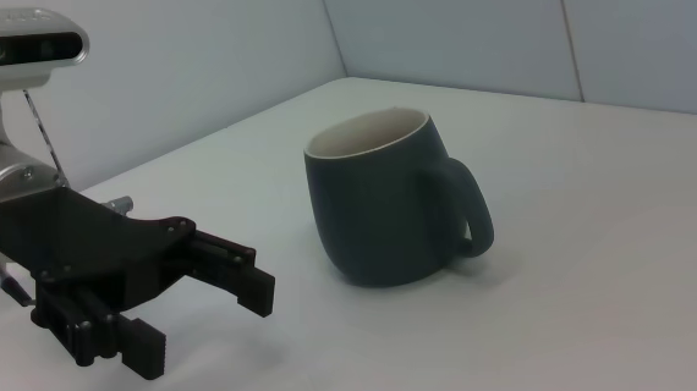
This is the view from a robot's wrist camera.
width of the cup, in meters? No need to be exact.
0.10 metres
